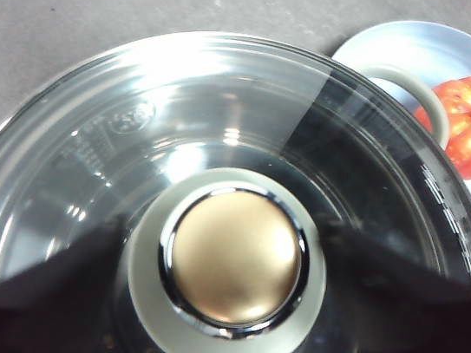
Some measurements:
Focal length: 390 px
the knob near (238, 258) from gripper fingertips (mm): 23
